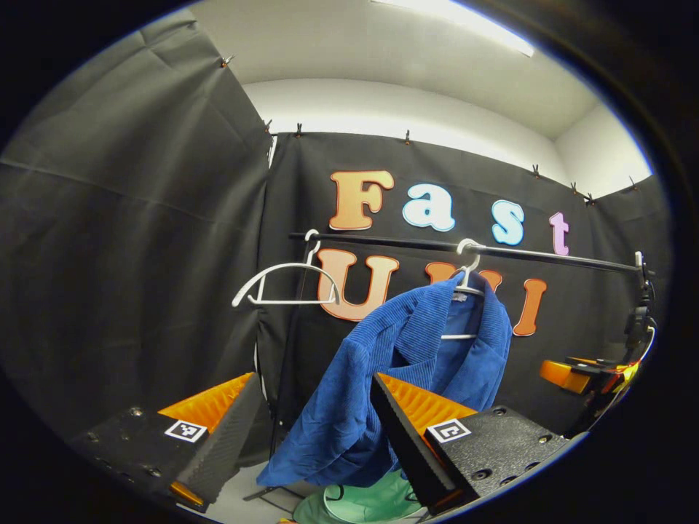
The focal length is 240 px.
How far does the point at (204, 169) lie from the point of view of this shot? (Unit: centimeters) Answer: 54.0 cm
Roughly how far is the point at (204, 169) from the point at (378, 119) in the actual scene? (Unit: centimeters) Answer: 113.4 cm
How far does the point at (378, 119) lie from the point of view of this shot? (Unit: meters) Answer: 1.190 m
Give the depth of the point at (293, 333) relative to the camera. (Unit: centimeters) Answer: 92.6 cm
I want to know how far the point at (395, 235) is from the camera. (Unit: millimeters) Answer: 954 mm
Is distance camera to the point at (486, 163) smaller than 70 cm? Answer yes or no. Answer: no
